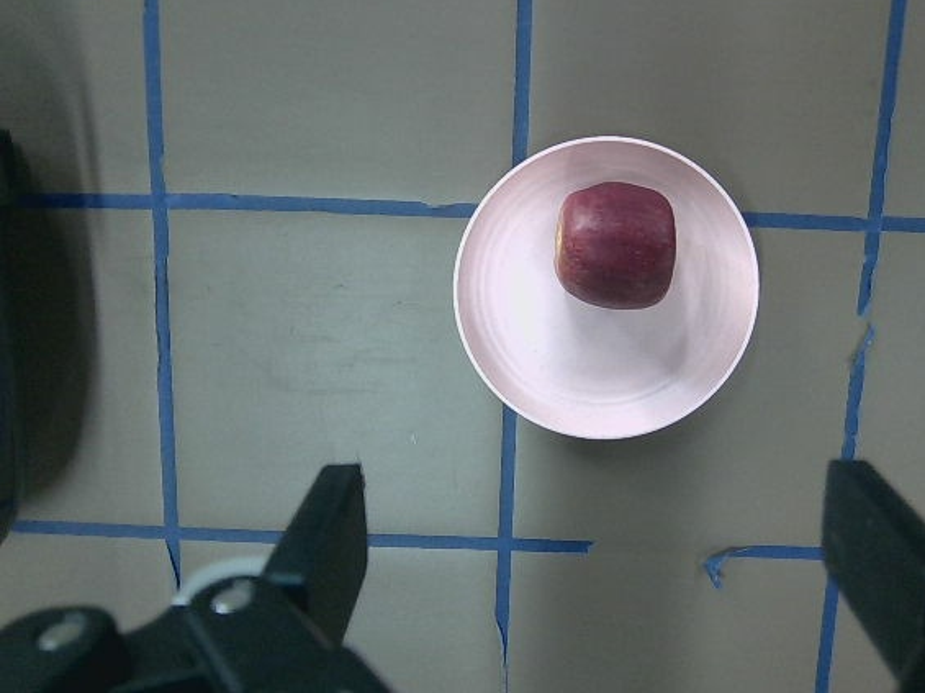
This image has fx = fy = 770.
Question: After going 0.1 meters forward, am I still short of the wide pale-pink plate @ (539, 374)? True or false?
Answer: true

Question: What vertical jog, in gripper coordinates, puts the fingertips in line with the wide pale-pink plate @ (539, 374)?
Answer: 0.087 meters down

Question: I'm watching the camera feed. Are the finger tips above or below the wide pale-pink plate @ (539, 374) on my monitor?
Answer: below

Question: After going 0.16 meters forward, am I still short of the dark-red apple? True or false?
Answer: true

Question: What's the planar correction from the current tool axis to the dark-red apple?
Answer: 0.027 meters right, 0.010 meters up

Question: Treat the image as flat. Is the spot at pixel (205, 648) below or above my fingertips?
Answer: below

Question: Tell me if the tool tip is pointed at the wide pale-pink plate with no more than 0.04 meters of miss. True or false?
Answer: false

